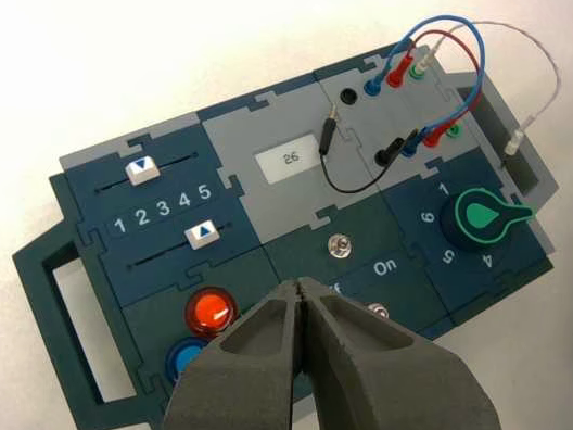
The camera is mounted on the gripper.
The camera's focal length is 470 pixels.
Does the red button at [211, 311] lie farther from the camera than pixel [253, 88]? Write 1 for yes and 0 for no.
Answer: 0
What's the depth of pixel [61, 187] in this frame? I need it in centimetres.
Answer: 30.4
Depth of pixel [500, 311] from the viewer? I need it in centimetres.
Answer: 43.3
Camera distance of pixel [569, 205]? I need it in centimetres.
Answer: 49.4
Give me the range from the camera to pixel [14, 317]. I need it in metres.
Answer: 0.316
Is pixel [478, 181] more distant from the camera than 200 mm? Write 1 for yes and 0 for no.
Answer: 1
